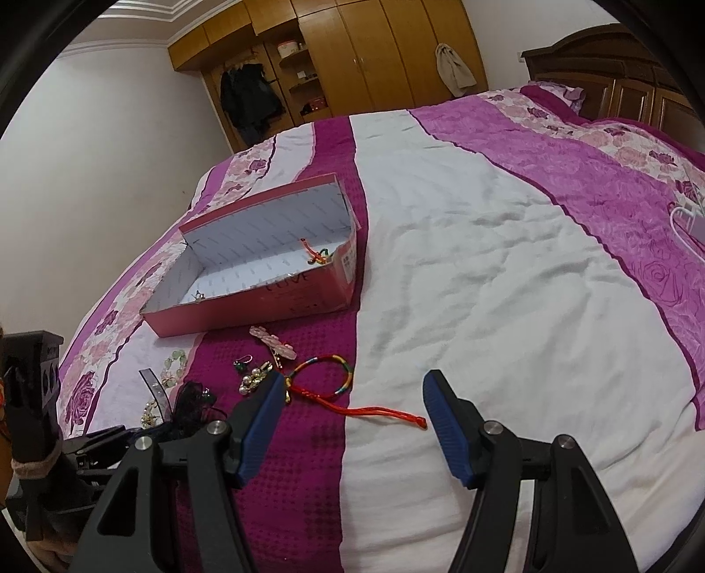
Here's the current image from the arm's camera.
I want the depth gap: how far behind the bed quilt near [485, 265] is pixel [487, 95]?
68.7 centimeters
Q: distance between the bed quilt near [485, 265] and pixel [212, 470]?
24.4 centimeters
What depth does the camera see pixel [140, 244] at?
149.8 centimeters
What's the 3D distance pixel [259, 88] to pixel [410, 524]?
339.8 centimeters
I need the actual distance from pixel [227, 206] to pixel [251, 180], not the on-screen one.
74.6 centimeters
